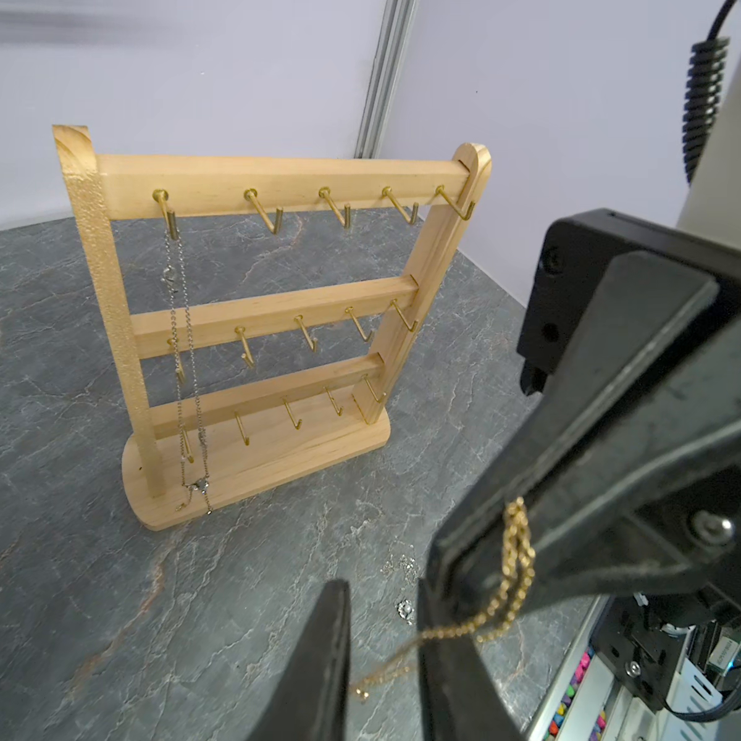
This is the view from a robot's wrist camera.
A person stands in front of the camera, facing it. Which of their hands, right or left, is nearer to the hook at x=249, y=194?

right

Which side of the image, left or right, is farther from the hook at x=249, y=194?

right

